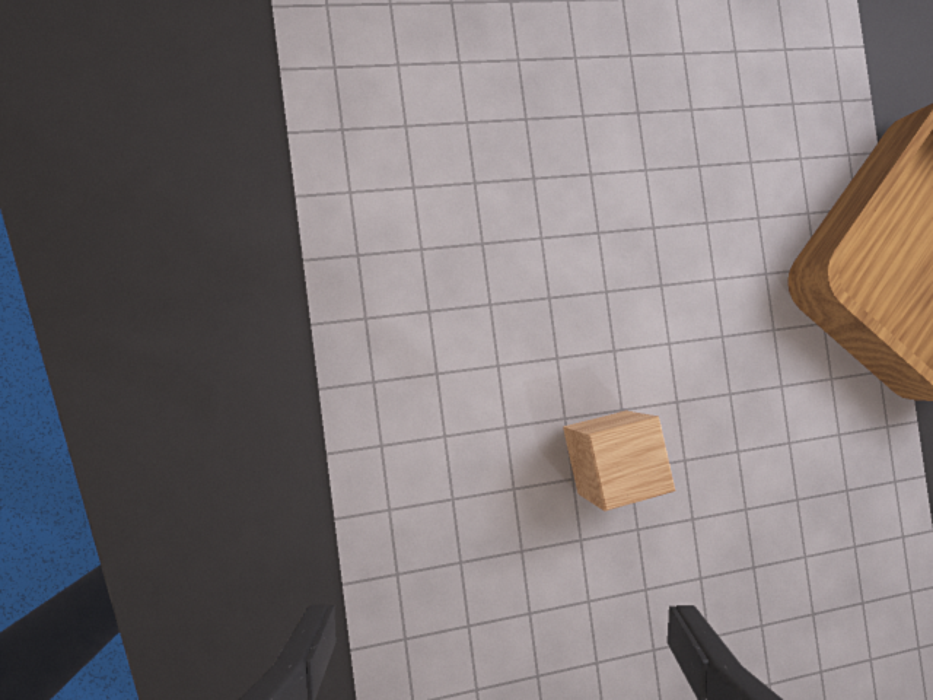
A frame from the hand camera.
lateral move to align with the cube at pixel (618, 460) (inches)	right 2.4
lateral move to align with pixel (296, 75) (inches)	left 4.0
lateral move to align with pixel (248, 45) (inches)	left 5.0
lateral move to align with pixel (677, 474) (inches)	right 4.3
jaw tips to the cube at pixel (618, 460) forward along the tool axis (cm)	8.8
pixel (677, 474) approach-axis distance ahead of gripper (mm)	130
